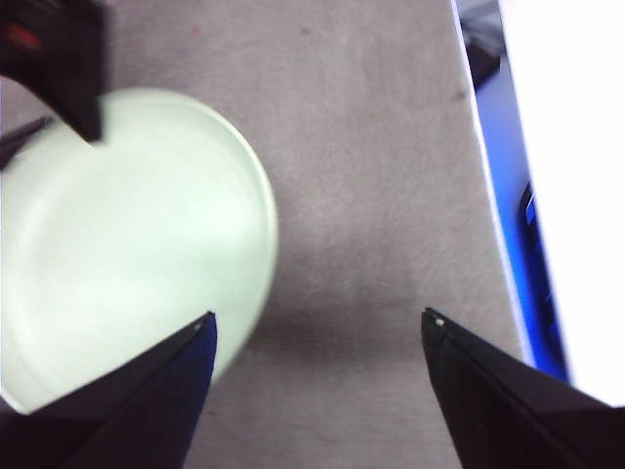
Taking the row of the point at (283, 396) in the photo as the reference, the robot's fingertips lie above it.
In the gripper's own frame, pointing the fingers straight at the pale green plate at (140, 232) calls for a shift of 4.4 in to the left and 0.9 in down.
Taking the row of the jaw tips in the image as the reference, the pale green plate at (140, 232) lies above it.
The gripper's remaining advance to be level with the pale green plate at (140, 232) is 5.8 in.
